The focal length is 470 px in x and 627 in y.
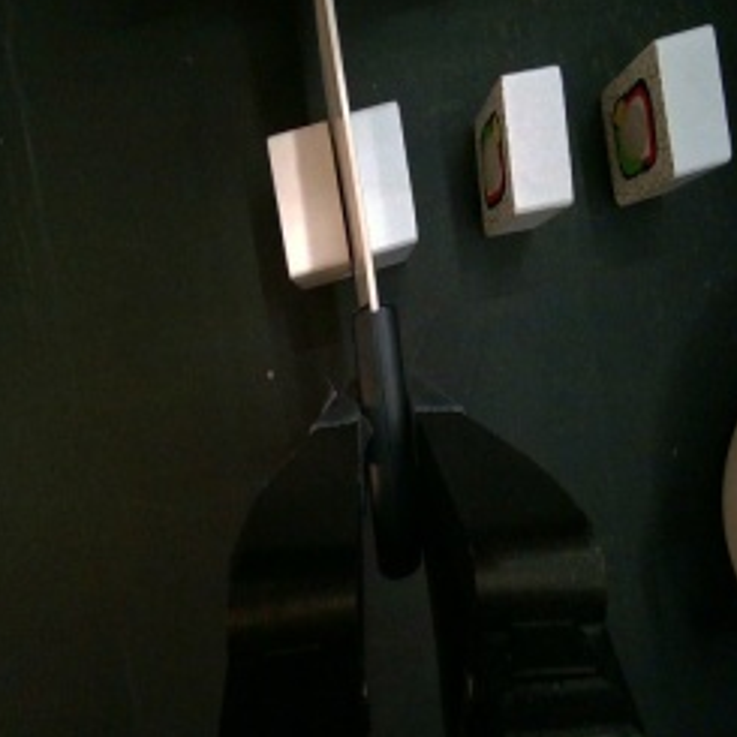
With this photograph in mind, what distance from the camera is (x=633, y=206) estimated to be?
0.760 ft

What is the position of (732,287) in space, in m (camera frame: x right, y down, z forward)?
(0.183, -0.031, 0.234)

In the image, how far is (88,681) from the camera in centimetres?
22.3

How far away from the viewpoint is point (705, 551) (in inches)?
9.13

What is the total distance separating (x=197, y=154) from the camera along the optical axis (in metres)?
0.23

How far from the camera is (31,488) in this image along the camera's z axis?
22.3 cm

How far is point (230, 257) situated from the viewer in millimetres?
228

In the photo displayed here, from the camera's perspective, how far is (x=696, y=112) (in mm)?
190

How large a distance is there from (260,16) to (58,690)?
0.858ft

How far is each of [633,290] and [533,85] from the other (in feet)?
0.31

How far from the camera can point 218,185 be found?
228mm

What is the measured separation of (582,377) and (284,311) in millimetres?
147

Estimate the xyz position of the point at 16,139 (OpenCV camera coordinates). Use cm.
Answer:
(-16.9, -8.2, 22.5)

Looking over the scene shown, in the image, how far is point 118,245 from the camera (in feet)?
0.74

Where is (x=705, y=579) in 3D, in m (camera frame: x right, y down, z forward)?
(0.167, 0.078, 0.232)

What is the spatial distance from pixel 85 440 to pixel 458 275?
0.617 feet

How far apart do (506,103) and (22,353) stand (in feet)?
0.77

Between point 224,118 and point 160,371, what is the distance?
9.7 cm
